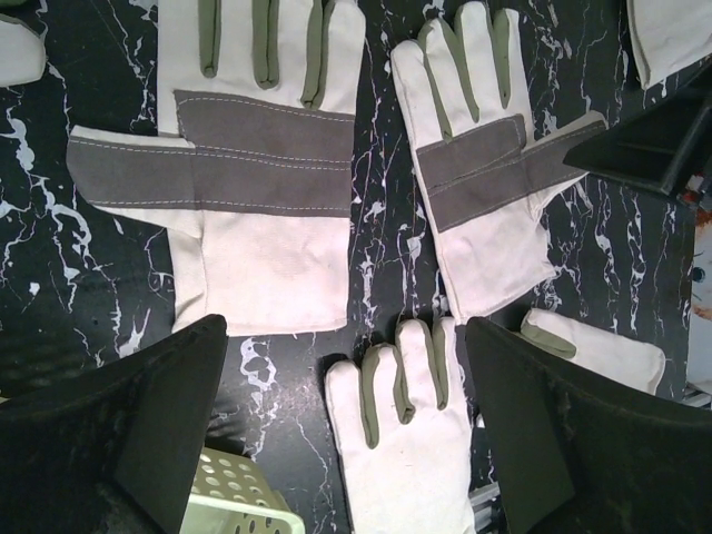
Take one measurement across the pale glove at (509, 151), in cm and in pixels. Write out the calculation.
Real size ≈ 15.3 cm
Opposite edges: (416, 175), (603, 127)
Size in the image = √((603 - 416)² + (175 - 127)²) = 193 px
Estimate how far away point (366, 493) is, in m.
0.369
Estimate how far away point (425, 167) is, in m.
0.356
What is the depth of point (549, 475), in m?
0.088
